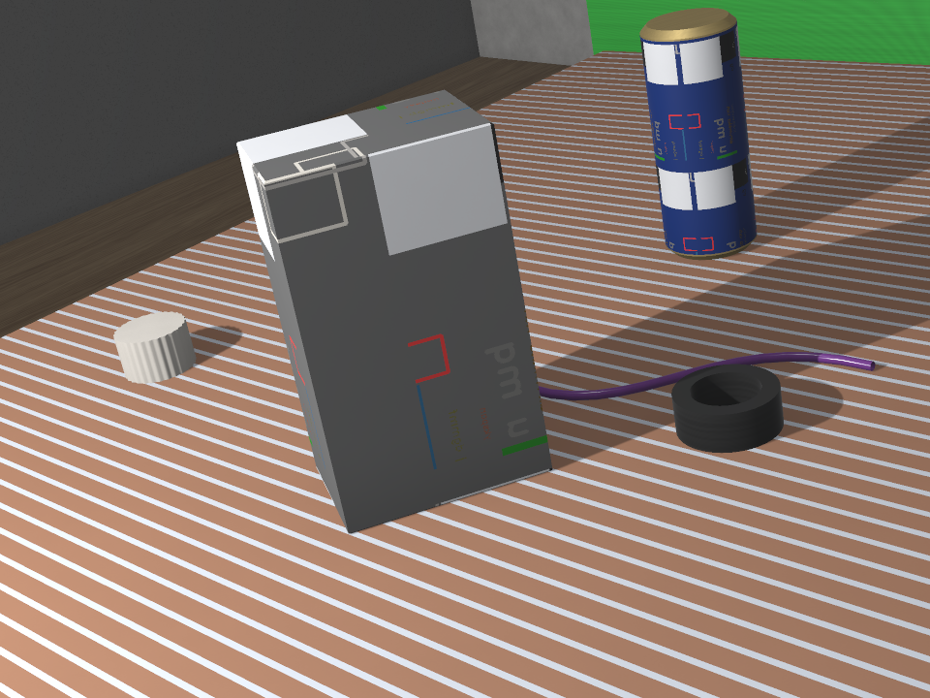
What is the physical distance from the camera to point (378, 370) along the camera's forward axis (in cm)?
61.0

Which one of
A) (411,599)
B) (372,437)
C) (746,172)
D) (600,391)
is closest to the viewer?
(411,599)

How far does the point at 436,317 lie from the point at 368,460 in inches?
2.70

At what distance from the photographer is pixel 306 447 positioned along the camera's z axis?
0.715 meters

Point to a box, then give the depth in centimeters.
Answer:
(400, 304), 60.2 centimeters

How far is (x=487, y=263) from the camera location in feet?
1.991

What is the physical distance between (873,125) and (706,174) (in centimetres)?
24.4

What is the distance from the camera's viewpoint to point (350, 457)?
62.0 cm

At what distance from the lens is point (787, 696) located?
49.1 centimetres

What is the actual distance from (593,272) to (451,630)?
1.114 feet

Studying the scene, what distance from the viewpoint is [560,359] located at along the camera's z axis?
29.71 inches

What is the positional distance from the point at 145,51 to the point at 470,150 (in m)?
3.578

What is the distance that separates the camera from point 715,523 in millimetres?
592

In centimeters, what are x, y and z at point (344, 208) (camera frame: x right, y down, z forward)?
(-4.8, -5.5, 58.0)

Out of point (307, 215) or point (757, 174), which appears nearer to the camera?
point (307, 215)

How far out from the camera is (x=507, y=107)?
3.930ft

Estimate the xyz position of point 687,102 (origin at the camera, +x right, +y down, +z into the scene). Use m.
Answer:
(0.121, -0.134, 0.796)

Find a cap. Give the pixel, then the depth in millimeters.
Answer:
[155,347], 809 millimeters

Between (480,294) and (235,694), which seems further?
(480,294)
